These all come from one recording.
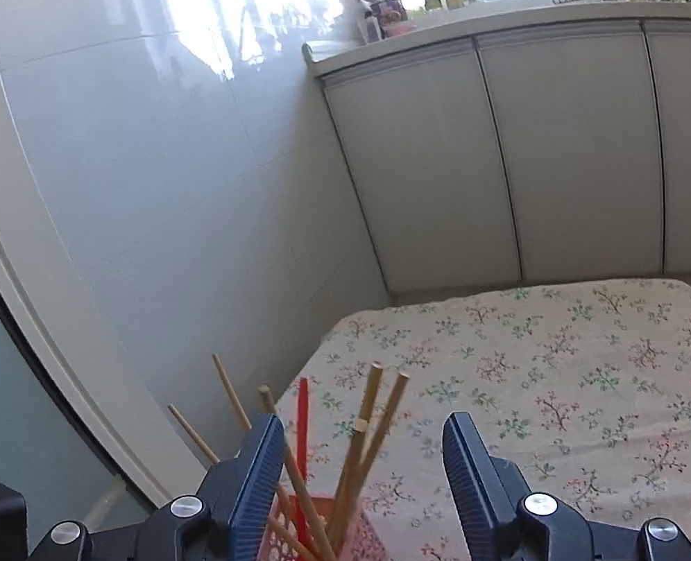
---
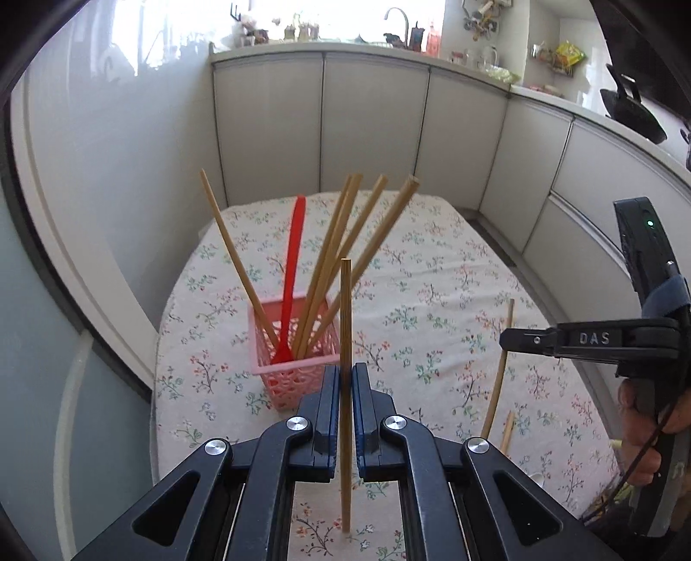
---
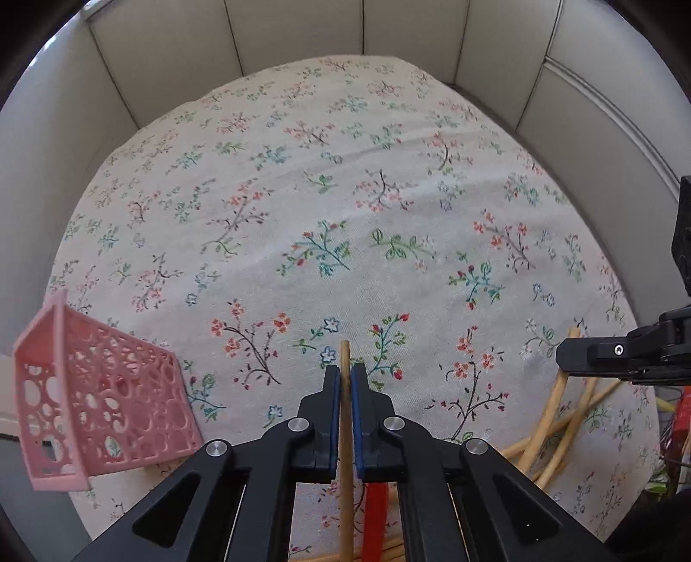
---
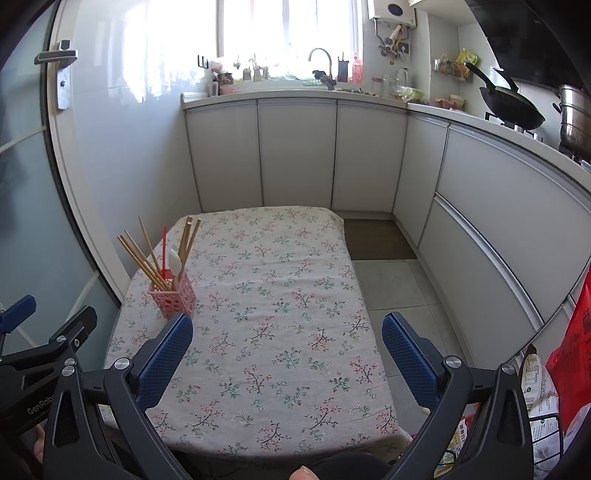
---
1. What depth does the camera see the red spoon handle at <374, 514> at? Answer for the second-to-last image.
Somewhere near 113 millimeters.
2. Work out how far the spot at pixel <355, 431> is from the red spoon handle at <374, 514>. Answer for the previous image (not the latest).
About 83 millimeters.
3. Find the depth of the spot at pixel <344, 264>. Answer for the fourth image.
Maybe 616 millimeters.
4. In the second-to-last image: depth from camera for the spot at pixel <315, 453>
72 millimeters from the camera.
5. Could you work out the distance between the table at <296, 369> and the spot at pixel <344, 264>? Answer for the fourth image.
Looks like 326 millimeters.
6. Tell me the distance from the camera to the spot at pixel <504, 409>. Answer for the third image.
Its depth is about 139 millimeters.
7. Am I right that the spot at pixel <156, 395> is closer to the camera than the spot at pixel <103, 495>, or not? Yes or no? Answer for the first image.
No
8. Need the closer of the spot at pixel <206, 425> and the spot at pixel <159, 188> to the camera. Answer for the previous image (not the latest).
It's the spot at pixel <206, 425>.
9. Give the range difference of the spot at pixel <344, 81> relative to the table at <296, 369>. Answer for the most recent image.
Approximately 910 millimeters.
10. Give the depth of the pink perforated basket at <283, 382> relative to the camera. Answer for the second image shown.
The pink perforated basket at <283, 382> sits about 219 millimeters away.
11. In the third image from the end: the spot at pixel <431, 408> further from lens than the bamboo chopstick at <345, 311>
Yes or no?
Yes
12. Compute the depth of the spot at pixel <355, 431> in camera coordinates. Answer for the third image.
80 millimeters from the camera.
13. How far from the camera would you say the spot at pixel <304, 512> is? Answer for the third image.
It's roughly 120 millimeters from the lens.
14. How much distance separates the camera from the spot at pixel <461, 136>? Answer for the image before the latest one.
I'd say 233 millimeters.
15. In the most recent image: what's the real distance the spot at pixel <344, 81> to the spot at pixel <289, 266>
The distance is about 1510 millimeters.
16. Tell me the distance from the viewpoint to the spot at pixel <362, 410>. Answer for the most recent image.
About 311 millimeters.
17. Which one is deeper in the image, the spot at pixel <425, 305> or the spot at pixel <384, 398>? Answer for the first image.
The spot at pixel <425, 305> is the farther one.
